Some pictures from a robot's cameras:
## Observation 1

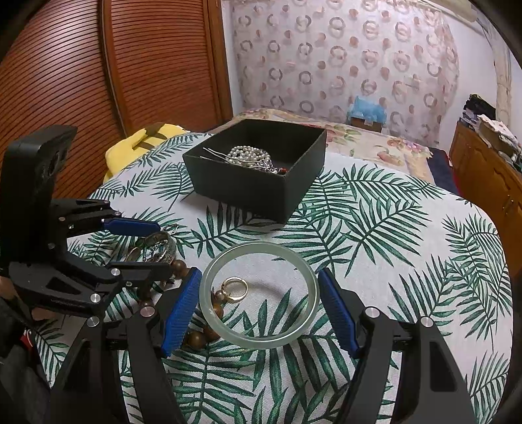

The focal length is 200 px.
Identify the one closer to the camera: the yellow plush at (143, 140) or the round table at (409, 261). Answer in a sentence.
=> The round table sits closer.
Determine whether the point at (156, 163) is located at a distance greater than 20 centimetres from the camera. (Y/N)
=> Y
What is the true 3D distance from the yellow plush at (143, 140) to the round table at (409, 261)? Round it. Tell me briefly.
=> Roughly 81 centimetres.
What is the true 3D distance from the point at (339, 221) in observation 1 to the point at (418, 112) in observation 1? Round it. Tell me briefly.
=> Close to 203 centimetres.
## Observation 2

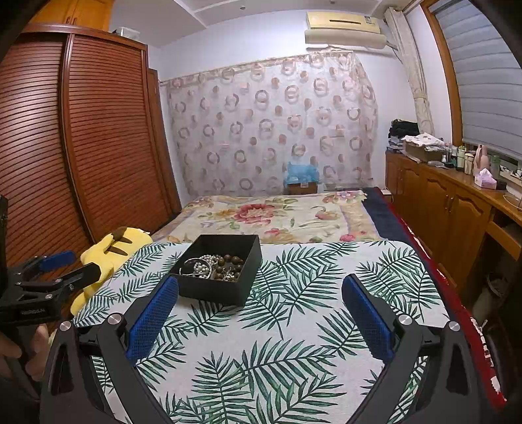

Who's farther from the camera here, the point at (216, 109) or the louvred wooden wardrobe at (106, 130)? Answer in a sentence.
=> The point at (216, 109) is the more distant one.
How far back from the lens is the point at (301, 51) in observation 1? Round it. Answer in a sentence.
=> The depth is 149 centimetres.
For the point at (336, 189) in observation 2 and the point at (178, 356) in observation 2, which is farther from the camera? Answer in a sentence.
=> My answer is the point at (336, 189) in observation 2.
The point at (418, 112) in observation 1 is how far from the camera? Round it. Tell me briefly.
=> Roughly 131 centimetres.
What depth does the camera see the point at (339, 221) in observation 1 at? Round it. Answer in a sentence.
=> It's roughly 19 centimetres from the lens.
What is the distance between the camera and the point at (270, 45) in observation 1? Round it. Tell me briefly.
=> Approximately 155 centimetres.
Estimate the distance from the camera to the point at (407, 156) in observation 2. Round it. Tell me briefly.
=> Maybe 147 centimetres.
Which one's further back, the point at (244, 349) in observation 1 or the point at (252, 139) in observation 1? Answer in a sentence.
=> The farther one is the point at (252, 139) in observation 1.
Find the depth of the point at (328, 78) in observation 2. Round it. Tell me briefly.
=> 170 centimetres, roughly.
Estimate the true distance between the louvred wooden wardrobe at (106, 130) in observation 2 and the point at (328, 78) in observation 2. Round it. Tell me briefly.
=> 201 centimetres or so.
